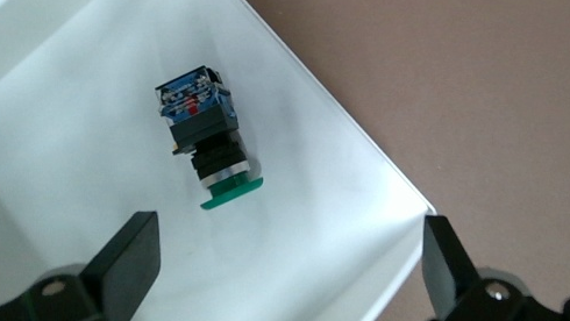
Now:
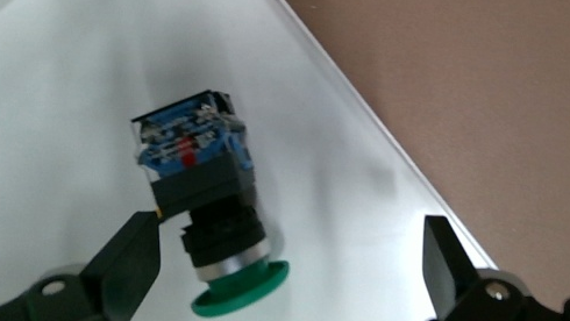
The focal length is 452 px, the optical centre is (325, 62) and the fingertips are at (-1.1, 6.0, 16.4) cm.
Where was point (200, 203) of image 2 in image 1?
[202, 138]
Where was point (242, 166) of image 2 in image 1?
[228, 115]
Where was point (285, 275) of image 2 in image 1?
[260, 183]
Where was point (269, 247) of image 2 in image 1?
[248, 166]
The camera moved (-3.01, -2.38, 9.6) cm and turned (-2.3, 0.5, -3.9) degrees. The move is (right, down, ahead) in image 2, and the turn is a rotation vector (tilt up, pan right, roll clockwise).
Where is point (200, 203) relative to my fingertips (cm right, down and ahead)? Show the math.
In image 1: (202, 138)
Lens distortion: small
Corrected for the turn = (202, 138) rotated by (2.3, -0.5, 3.9) degrees = (194, 111)
Disparity in y = 111 - 203 = -92 px
Pixels from centre = 111 - 62 = 49 px
Depth = (focal length × move down - pixels from centre × move ahead) / disparity = (452 × (-2.38) - 49 × 9.6) / (-92) = (-1075.76 - 470.4) / (-92) = -1546.16 / (-92) = 16.8 cm
Right of the camera = (x - centre x) × depth / focal length = (200 - 325) × 16.8 / 452 = -4.6 cm
Down from the camera = (y - centre y) × depth / focal length = (203 - 62) × 16.8 / 452 = 5.2 cm
Offset = (right, down, depth) - fingertips = (-4.6, 5.2, 16.8) - (-1.1, 6.0, 16.4) = (-3.5, -0.8, 0.4) cm
Between the fingers? maybe
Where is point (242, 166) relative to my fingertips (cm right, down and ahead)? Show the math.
In image 1: (228, 115)
Lens distortion: small
Corrected for the turn = (228, 115) rotated by (2.3, -0.5, 3.9) degrees = (221, 90)
Disparity in y = 90 - 166 = -76 px
Pixels from centre = 90 - 62 = 28 px
Depth = (focal length × move down - pixels from centre × move ahead) / disparity = (452 × (-2.38) - 28 × 9.6) / (-76) = (-1075.76 - 268.8) / (-76) = -1344.56 / (-76) = 17.7 cm
Right of the camera = (x - centre x) × depth / focal length = (242 - 325) × 17.7 / 452 = -3.3 cm
Down from the camera = (y - centre y) × depth / focal length = (166 - 62) × 17.7 / 452 = 4.1 cm
Offset = (right, down, depth) - fingertips = (-3.3, 4.1, 17.7) - (-1.1, 6.0, 16.4) = (-2.2, -1.9, 1.3) cm
Between the fingers? no
